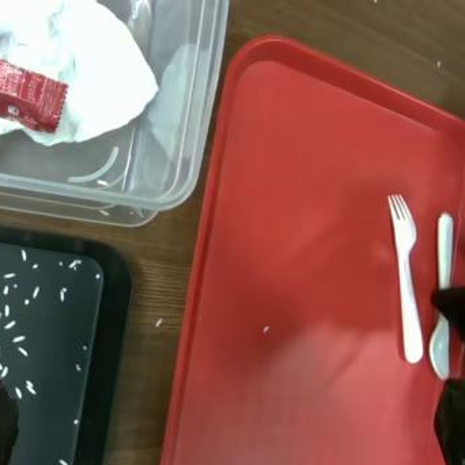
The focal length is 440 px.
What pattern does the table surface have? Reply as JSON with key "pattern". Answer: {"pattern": "wood grain"}
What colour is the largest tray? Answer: The largest tray is red.
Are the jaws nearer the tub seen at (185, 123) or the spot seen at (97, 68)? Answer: tub
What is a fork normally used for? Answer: It is used for picking up and eating food.
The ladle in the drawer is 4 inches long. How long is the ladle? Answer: The ladle is 4 inches long.
